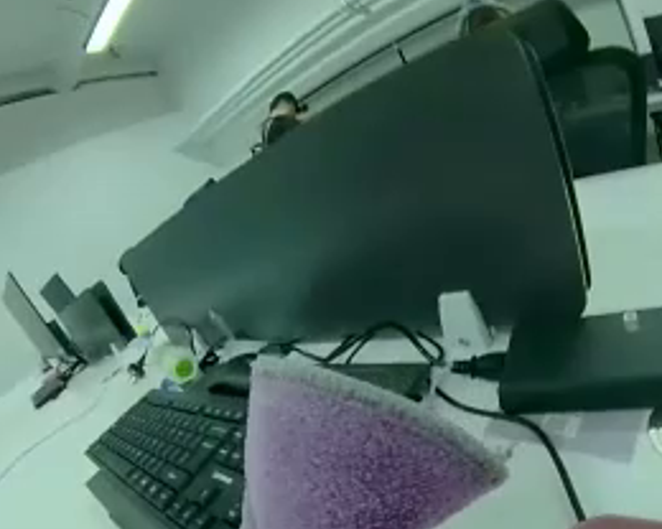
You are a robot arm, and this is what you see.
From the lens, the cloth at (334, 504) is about 3 inches away.
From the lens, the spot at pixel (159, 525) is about 9 inches away.
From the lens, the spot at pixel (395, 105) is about 12 inches away.
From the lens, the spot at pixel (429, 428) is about 3 inches away.
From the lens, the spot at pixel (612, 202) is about 22 inches away.
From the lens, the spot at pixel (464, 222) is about 13 inches away.
